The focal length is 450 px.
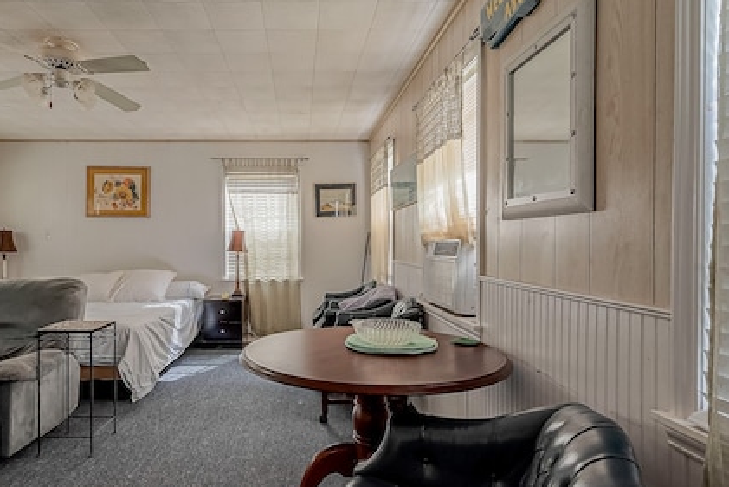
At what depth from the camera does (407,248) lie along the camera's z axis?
3685 mm

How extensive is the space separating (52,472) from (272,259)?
3399mm

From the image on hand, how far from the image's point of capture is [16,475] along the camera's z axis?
2.09 meters

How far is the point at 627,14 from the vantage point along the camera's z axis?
130cm

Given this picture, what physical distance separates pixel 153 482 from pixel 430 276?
6.40 ft

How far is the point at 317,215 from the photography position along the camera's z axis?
18.2 ft

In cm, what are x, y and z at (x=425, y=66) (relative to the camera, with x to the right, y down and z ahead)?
(39, -123, 324)

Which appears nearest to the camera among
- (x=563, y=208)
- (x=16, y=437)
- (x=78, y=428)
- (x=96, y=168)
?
(x=563, y=208)

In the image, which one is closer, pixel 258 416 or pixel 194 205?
pixel 258 416

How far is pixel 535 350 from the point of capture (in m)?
1.77

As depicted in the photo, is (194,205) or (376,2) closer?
(376,2)

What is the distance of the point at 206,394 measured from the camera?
3.46 metres

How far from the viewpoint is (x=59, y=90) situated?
11.6 feet

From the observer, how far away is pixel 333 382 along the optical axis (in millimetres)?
1416

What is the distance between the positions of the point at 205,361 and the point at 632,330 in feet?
13.1

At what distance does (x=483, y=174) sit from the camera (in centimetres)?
223

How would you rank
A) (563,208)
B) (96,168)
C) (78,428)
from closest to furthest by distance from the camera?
(563,208) < (78,428) < (96,168)

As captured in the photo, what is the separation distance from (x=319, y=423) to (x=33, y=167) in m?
4.78

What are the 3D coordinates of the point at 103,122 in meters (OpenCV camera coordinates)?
(-2.76, -1.28, 4.41)

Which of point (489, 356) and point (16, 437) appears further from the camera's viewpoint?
point (16, 437)

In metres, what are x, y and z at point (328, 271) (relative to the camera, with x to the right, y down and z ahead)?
(-0.49, 0.34, 5.56)

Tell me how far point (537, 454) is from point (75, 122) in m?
5.05

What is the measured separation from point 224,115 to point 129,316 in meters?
2.14
